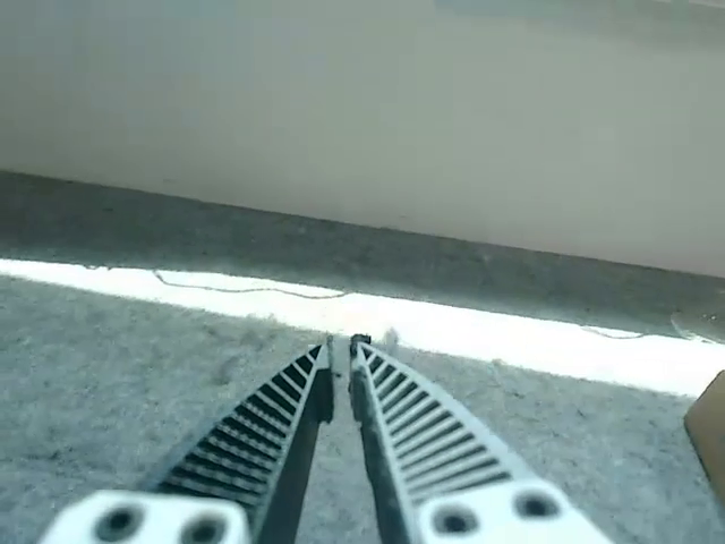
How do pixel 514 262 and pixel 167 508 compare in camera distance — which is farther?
pixel 514 262

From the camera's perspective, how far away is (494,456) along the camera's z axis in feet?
0.28

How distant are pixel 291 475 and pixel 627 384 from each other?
34.5 cm

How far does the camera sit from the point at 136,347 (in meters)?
0.33

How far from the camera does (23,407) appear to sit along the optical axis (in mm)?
284

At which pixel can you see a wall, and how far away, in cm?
(363, 102), 45.1 cm

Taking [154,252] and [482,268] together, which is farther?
[482,268]

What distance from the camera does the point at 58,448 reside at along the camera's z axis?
26.7 centimetres

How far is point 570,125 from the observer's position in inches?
17.72

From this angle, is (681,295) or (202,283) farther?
(681,295)

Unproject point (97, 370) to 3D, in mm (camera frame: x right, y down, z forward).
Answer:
(-162, 60, 313)

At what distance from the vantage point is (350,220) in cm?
51.6

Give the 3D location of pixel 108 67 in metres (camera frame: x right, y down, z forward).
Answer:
(-0.222, -0.178, 0.447)

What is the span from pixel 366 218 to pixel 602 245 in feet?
0.78

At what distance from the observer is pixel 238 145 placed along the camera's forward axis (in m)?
0.48

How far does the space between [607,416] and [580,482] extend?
0.06 meters

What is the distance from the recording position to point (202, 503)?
0.244ft

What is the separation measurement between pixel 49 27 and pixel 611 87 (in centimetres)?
47.7
